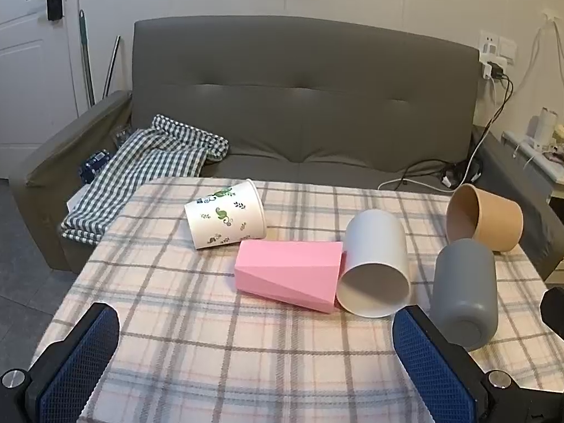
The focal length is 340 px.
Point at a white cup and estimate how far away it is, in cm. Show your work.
Location: (228, 215)
Endpoints: (190, 227), (262, 206)
Size in the image = sqrt((262 - 190)^2 + (227 - 206)^2) = 75 px
True size ≈ 8.1 cm
Distance from the camera = focal length * true size / size in the image = 340 * 8.1 / 75 = 36.7 cm
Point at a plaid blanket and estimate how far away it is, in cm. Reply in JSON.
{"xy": [139, 165], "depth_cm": 88.8}
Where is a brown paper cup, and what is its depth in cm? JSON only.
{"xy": [480, 215], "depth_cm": 34.6}
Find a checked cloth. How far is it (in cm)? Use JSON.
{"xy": [216, 370], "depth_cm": 26.1}
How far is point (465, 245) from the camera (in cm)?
30.4
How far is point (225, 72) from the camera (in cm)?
100.9
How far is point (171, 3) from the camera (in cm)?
100.5
